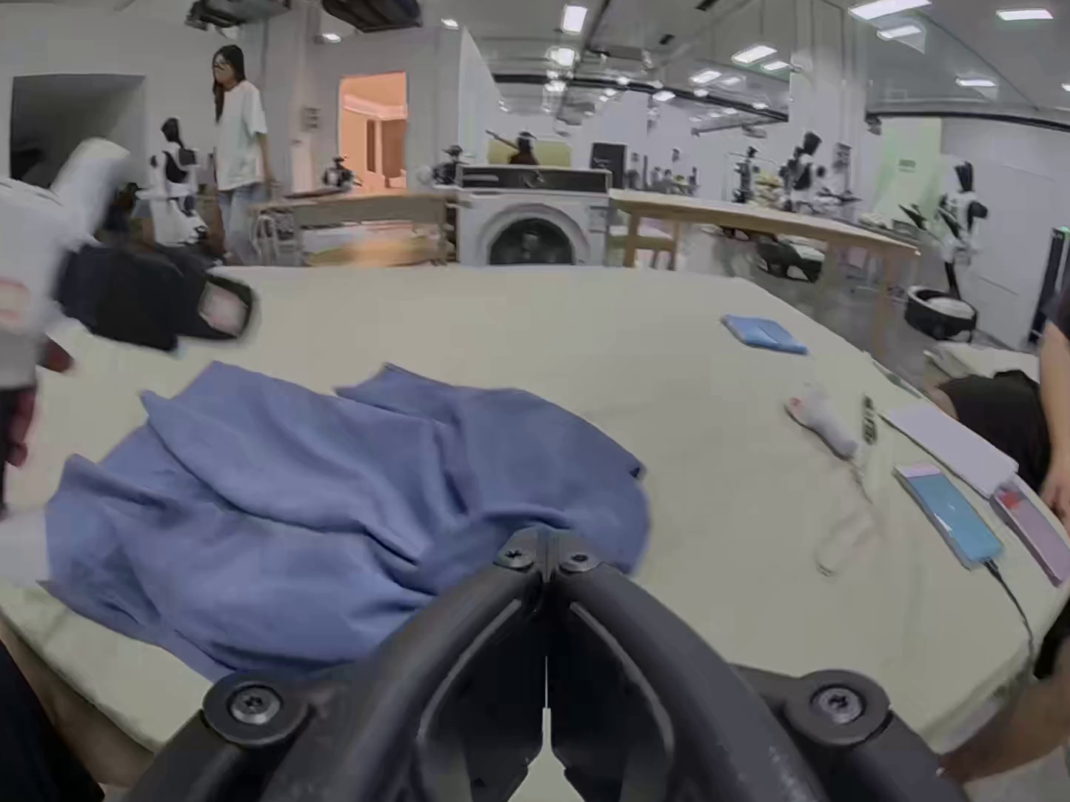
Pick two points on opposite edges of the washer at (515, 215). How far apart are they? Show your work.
True size ~ 59.2 cm
Edges: (456, 215), (608, 215)
Size in pixels = 608 - 456 = 152 px
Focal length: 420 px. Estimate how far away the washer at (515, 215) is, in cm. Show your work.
Distance = focal length * true size / size in pixels = 420 * 59.2 / 152 = 163.6 cm
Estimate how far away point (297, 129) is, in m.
4.967
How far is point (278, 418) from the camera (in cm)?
40.5
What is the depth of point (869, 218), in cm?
371.3
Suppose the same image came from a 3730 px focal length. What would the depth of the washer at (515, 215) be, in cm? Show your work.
Distance = focal length * true size / size in pixels = 3730 * 59.2 / 152 = 1452.7 cm
